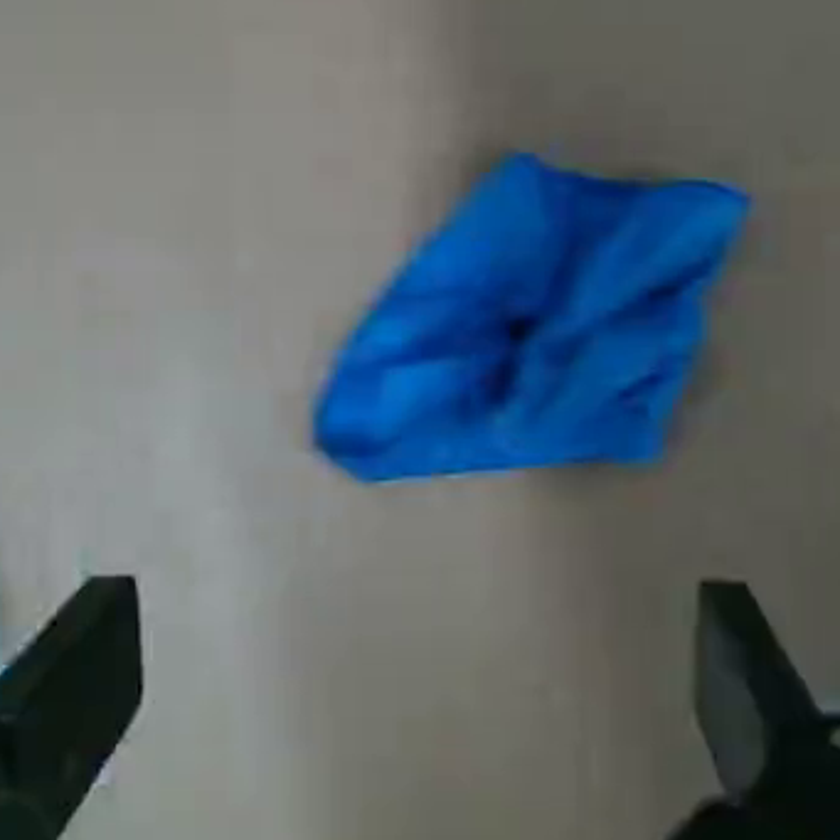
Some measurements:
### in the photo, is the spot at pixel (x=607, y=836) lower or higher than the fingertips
lower

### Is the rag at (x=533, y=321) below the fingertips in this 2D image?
no

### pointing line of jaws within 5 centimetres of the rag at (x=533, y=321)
yes

